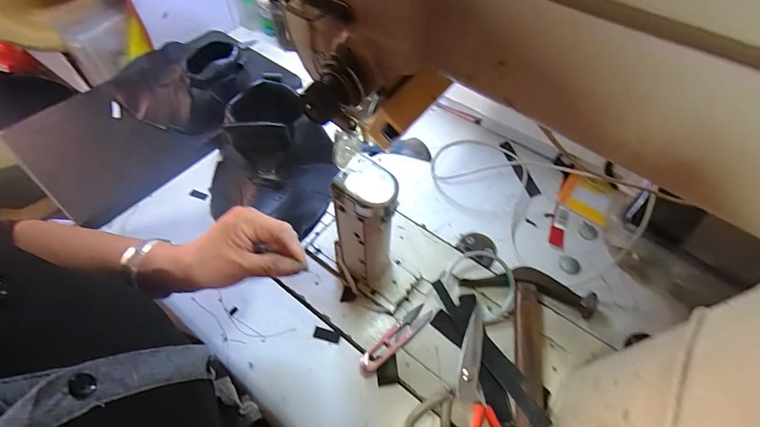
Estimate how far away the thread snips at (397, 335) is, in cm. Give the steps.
Edges: (362, 373), (435, 309)
True size ≈ 11.0 cm
Size in the image = √((435 - 362)² + (373 - 309)²) = 97 px
Focal length ≈ 360 px
Depth = focal length · true size / size in the image = 360 · 11.0 / 97 = 40.8 cm
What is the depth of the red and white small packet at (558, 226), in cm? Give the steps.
Edges: (562, 205), (554, 247)
True size ≈ 6.0 cm
Size in the image = √((562 - 554)² + (247 - 205)²) = 43 px
Depth = focal length · true size / size in the image = 360 · 6.0 / 43 = 50.2 cm
